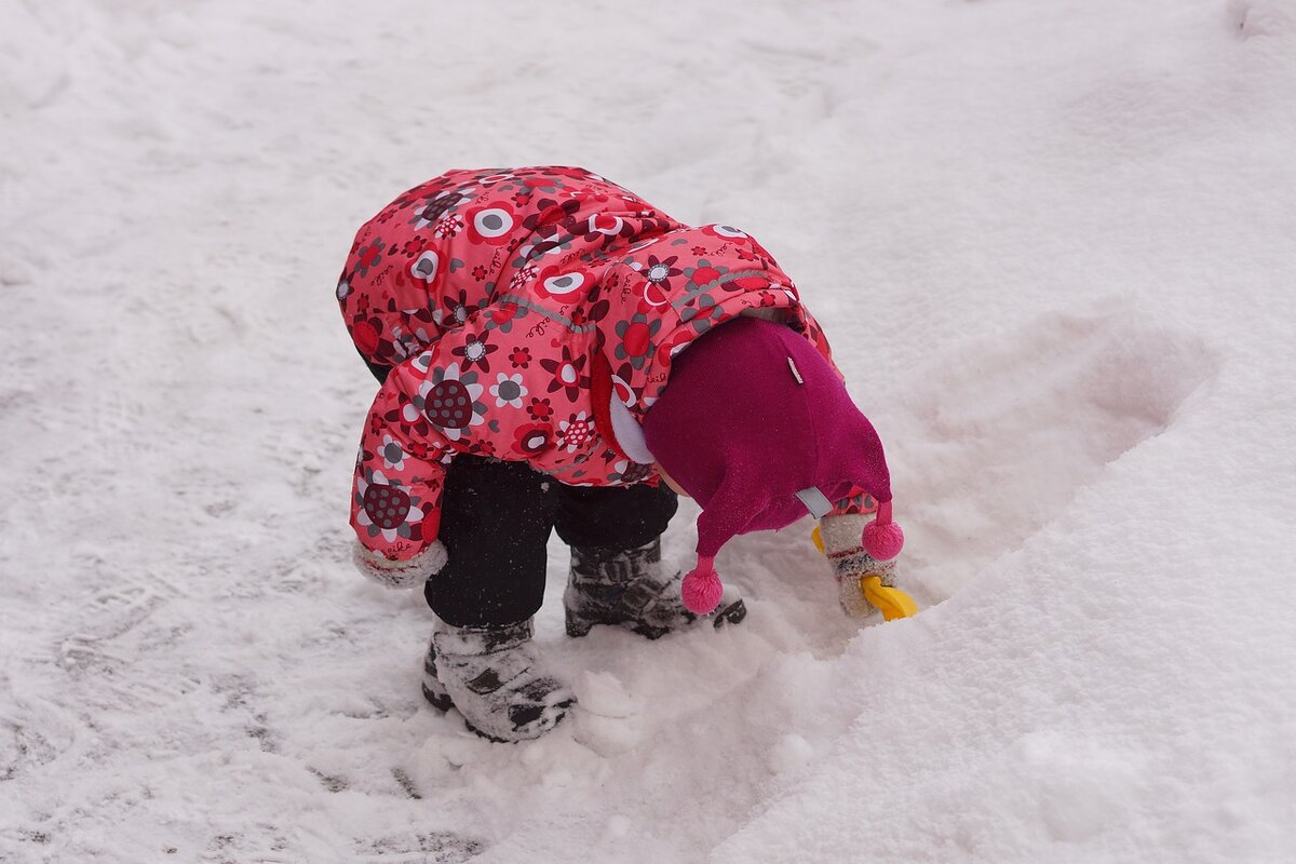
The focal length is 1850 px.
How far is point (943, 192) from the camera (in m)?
2.409
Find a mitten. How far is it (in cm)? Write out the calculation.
Location: (851, 561)
Edge pixels: (837, 515), (868, 615)
Size in the image = sqrt((868 - 837)^2 + (615 - 515)^2) = 105 px
Real size ≈ 10.0 cm
Depth = focal length * real size / size in the image = 1850 * 10.0 / 105 = 176.2 cm
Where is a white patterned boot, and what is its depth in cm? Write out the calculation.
Location: (494, 682)
Edge pixels: (428, 647), (562, 718)
Size in the image = sqrt((562 - 428)^2 + (718 - 647)^2) = 152 px
Real size ≈ 15.0 cm
Depth = focal length * real size / size in the image = 1850 * 15.0 / 152 = 182.6 cm
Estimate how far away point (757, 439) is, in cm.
151.3
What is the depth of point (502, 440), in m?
1.645
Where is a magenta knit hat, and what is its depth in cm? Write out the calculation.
Location: (763, 442)
Edge pixels: (694, 341), (879, 558)
Size in the image = sqrt((879 - 694)^2 + (558 - 341)^2) = 285 px
Real size ≈ 23.7 cm
Depth = focal length * real size / size in the image = 1850 * 23.7 / 285 = 153.8 cm
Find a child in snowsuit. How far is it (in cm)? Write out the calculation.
Location: (582, 420)
Edge pixels: (345, 319), (896, 548)
Size in the image = sqrt((896 - 345)^2 + (548 - 319)^2) = 597 px
Real size ≈ 54.4 cm
Depth = focal length * real size / size in the image = 1850 * 54.4 / 597 = 168.6 cm
